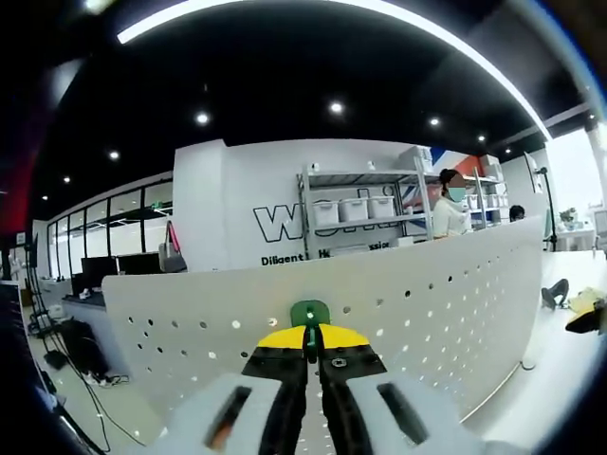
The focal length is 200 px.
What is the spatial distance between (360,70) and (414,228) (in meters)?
2.373

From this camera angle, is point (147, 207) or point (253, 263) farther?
point (147, 207)

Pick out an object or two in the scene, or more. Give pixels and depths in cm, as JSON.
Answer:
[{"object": "green hook assembly", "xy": [310, 314], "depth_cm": 12.1}, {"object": "white perforated mounting plate", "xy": [427, 303], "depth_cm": 14.2}]

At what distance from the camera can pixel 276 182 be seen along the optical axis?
2.586 meters

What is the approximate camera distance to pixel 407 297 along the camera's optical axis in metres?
0.140

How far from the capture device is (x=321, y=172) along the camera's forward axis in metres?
2.035

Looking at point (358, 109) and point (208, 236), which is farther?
point (358, 109)

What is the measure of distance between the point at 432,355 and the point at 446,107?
3619mm

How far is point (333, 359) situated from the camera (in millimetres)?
68

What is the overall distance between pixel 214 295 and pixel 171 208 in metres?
3.482

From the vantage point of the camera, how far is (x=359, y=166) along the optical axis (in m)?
2.773

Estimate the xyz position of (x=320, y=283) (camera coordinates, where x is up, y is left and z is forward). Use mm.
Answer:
(-34, -8, 131)

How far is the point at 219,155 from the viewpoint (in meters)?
2.261

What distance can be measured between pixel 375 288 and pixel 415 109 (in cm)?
333.7

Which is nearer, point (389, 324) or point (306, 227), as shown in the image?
point (389, 324)

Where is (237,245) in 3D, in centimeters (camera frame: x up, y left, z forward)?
(-16.4, 90.4, 245.9)

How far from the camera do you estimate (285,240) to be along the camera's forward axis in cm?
254.6

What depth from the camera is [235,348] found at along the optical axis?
121 millimetres
